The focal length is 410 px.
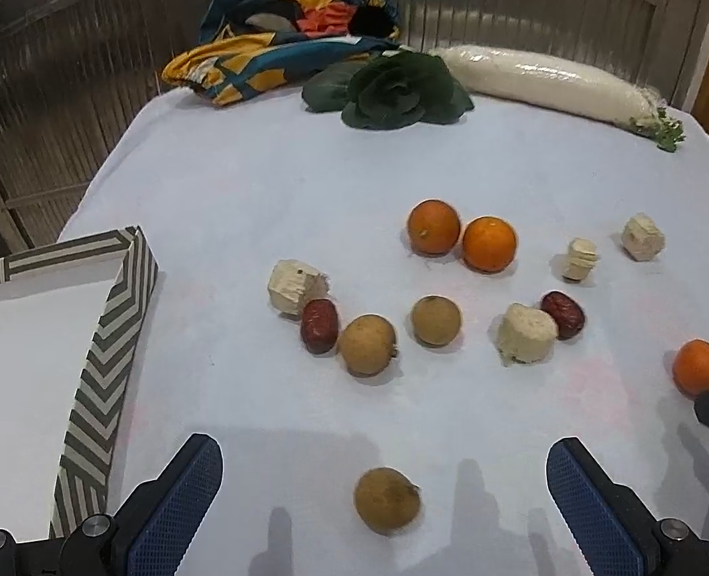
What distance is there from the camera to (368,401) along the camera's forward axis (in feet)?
0.599

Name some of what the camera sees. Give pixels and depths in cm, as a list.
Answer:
- white-clothed table (269, 177): 31.9 cm
- lone brown longan (387, 500): 13.4 cm
- long white radish (550, 83): 41.2 cm
- colourful bundled cloth (289, 36): 44.3 cm

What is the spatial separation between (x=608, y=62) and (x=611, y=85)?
26.4 centimetres

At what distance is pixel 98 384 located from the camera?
15.8 centimetres

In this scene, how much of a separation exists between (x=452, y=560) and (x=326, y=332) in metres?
0.117

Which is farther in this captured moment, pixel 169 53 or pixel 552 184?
pixel 169 53

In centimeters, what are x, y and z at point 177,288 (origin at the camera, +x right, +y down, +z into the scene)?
(-10.8, -0.2, 23.6)

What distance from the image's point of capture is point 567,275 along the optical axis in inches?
9.02

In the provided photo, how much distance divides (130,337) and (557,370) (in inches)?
8.85

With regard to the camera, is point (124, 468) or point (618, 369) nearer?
point (124, 468)

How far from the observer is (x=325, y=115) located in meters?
0.402

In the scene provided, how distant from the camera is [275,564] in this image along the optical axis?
0.429 feet

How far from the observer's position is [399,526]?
135mm

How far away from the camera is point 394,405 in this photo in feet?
0.593

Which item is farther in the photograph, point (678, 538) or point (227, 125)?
point (227, 125)

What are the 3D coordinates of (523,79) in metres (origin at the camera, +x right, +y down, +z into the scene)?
(0.193, -0.254, 0.419)

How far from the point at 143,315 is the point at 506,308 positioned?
207 mm

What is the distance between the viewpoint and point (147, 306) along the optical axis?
0.742 ft
